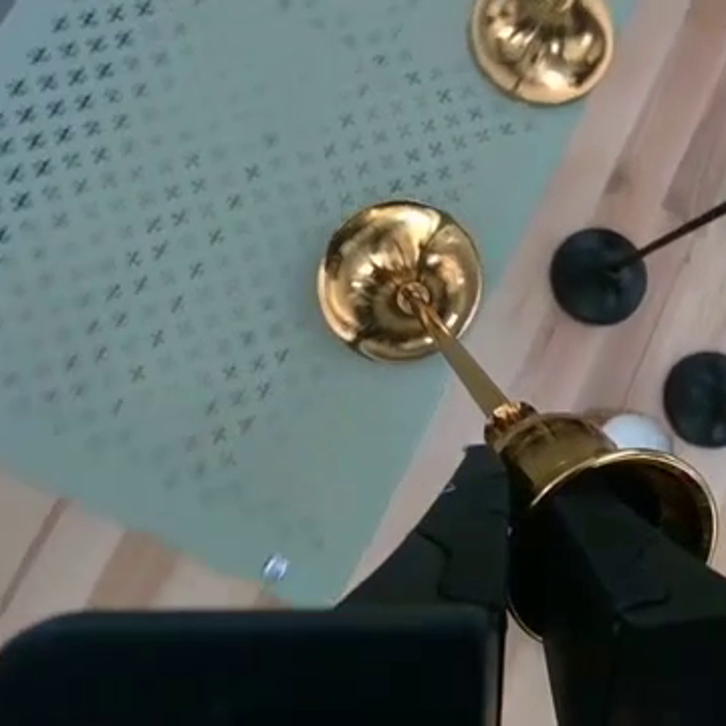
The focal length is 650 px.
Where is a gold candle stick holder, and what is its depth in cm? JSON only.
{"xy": [541, 39], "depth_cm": 28.6}
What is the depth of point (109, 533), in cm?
39.0
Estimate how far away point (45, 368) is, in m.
0.255
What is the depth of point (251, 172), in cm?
27.5
